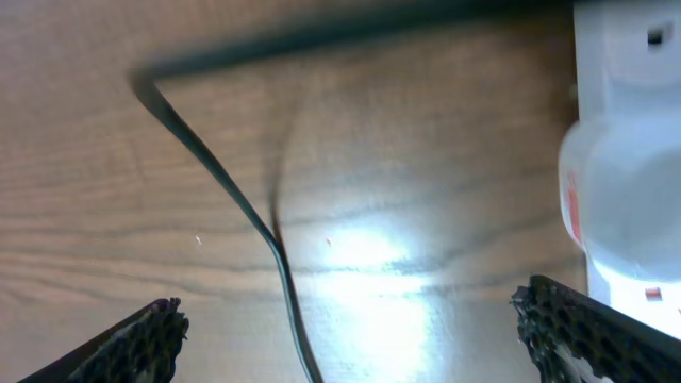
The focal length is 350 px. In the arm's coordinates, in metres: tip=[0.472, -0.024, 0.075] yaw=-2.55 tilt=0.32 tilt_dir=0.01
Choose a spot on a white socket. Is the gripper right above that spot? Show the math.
White socket: pixel (628, 160)
Going straight down, the gripper lands at: (382, 218)
Offset right in the image ≈ 0.072 m
Offset up in the image ≈ 0.042 m
Image right, in the arm's axes = (cos(yaw), sin(yaw)) = (cos(-2.55), sin(-2.55)) = (-0.830, -0.558)
Image up, in the arm's axes = (-sin(yaw), cos(yaw)) = (0.558, -0.830)
Move = offset right × image right + offset up × image up = 0.072 × (-0.830, -0.558) + 0.042 × (0.558, -0.830) = (-0.036, -0.075) m
Target = tip + move = (0.472, -0.024) + (-0.036, -0.075) = (0.436, -0.099) m
Distance to move = √((-0.036)² + (-0.075)²) = 0.083 m
Lined up (within 0.02 m)? 0.083 ≥ 0.02, so no
